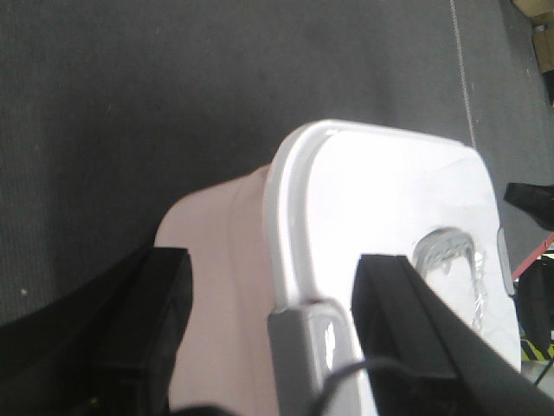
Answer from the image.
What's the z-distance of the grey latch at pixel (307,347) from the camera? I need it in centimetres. 17.4 cm
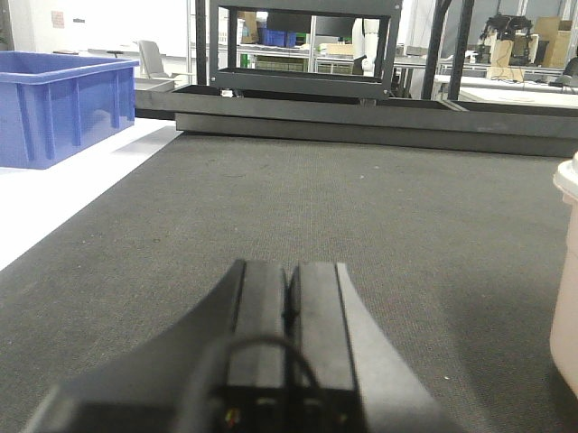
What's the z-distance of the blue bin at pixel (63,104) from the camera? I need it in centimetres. 77.6 cm
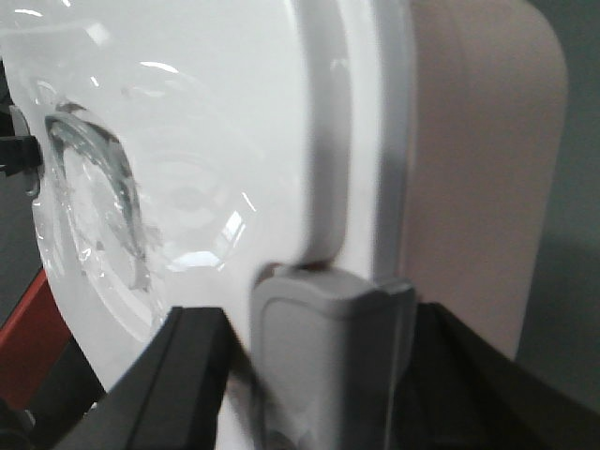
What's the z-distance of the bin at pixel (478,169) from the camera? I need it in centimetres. 9.9 cm
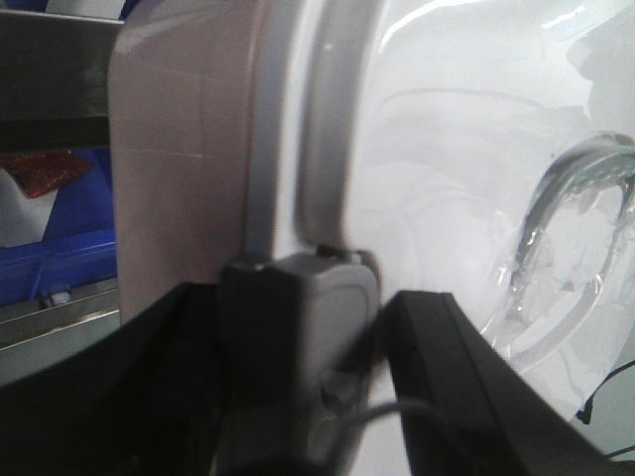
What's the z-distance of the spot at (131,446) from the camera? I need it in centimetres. 6.9 cm
